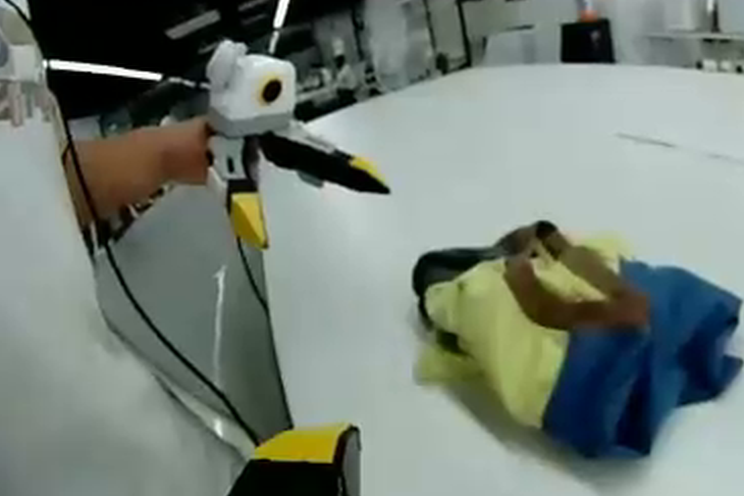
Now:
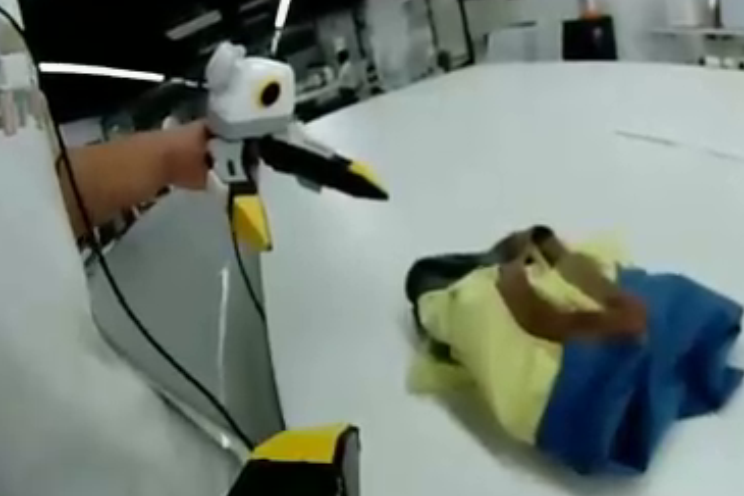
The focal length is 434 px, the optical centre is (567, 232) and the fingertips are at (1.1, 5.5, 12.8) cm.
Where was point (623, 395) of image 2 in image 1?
[626, 383]
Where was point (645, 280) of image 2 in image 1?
[647, 273]
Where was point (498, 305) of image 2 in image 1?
[505, 296]
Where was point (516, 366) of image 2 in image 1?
[523, 354]
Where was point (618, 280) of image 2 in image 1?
[622, 273]
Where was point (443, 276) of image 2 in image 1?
[449, 269]
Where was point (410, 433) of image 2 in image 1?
[417, 422]
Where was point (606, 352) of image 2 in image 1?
[609, 341]
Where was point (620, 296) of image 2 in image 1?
[624, 288]
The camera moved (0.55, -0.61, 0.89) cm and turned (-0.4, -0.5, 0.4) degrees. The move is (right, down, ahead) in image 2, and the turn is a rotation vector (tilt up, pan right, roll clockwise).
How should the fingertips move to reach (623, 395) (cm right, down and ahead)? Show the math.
Match in image 1: (626, 383)
Lens distortion: too large to triangulate
Depth by eye ≈ 19.9 cm
Right of the camera ≈ 2.7 cm
Down from the camera ≈ 7.9 cm
From the fingertips = (right, down, depth) − fingertips = (2.7, 7.9, 19.9) − (1.1, 5.5, 12.8) = (1.6, 2.4, 7.1) cm
Between the fingers? no
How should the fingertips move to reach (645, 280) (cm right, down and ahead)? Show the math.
Match in image 1: (647, 273)
Lens distortion: small
Without the rotation = (647, 273) rotated by (0.4, 0.5, -0.4) degrees = (651, 269)
Parallax in y = 269 − 280 = -11 px
Pixels from centre = 269 − 232 = 37 px
Depth = (focal length × move down − pixels from centre × move ahead) / parallax = (434 × (-0.61) − 37 × 0.89) / (-11) = (-264.74 − 32.93) / (-11) = -297.67 / (-11) = 27.1 cm
Right of the camera = (x − centre x) × depth / focal length = (645 − 567) × 27.1 / 434 = 4.9 cm
Down from the camera = (y − centre y) × depth / focal length = (280 − 232) × 27.1 / 434 = 3.0 cm
From the fingertips = (right, down, depth) − fingertips = (4.9, 3.0, 27.1) − (1.1, 5.5, 12.8) = (3.8, -2.5, 14.3) cm
Between the fingers? no
